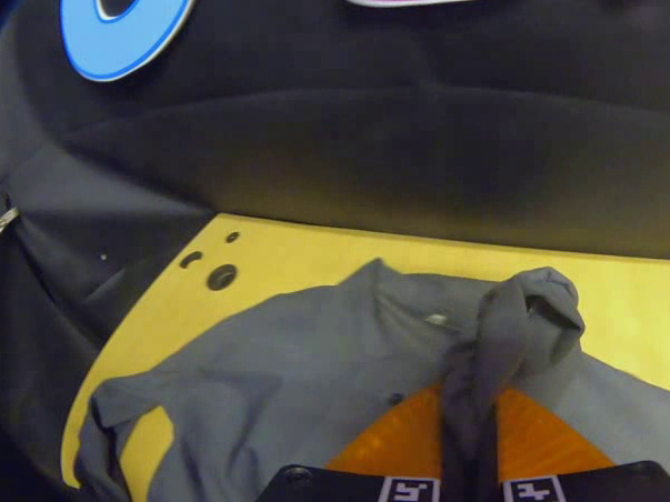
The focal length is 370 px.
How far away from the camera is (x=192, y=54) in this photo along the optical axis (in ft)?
0.851

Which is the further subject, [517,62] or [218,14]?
[218,14]

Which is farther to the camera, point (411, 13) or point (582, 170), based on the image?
point (582, 170)

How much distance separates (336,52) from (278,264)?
1.044 feet

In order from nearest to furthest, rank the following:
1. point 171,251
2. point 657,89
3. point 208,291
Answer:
point 657,89 < point 208,291 < point 171,251

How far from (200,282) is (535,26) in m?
0.508

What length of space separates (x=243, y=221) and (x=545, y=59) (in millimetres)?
514

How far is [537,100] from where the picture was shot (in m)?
0.181

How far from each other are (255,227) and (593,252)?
47.8 cm

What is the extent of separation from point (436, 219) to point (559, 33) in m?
0.253

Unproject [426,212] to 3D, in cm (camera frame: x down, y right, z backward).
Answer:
(-4.5, 9.4, -35.8)

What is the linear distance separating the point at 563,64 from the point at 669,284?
300 mm

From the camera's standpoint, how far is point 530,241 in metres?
0.336

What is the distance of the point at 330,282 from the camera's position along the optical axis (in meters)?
0.417

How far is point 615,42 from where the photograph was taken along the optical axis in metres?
0.117

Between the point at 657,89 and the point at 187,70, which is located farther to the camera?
the point at 187,70

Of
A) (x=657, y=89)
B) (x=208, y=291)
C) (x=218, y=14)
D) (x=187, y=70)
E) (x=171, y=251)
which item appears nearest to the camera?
(x=657, y=89)

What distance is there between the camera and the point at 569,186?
238mm

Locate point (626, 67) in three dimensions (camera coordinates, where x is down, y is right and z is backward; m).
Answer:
(-0.123, 0.155, -0.126)

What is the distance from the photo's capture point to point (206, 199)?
1.842ft

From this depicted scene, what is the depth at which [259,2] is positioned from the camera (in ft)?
0.628

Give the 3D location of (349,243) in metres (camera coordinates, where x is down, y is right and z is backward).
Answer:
(-0.010, 0.018, -0.455)

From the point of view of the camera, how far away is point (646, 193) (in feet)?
0.665
